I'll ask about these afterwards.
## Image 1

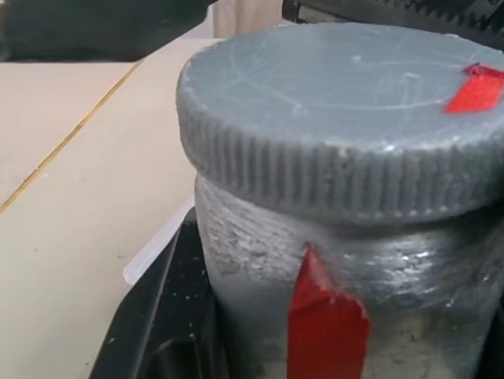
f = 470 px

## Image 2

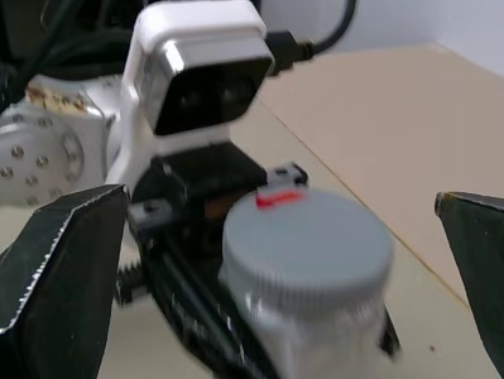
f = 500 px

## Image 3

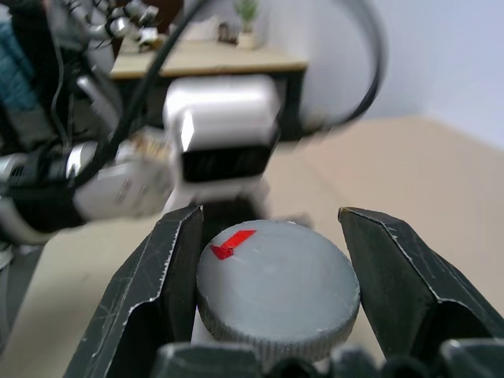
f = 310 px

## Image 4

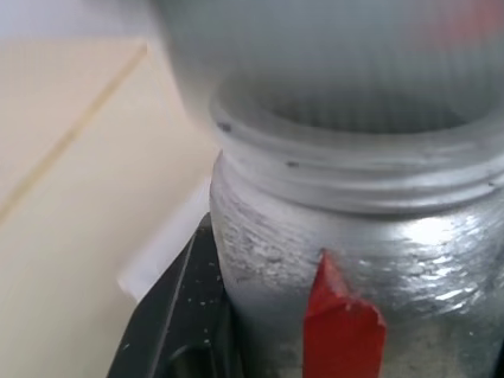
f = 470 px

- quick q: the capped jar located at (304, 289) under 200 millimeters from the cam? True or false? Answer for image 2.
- True
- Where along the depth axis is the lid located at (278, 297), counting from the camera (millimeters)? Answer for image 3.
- It's about 80 millimeters away.
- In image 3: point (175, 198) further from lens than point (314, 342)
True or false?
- True
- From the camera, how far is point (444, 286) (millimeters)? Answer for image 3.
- The camera is 61 millimeters from point (444, 286).
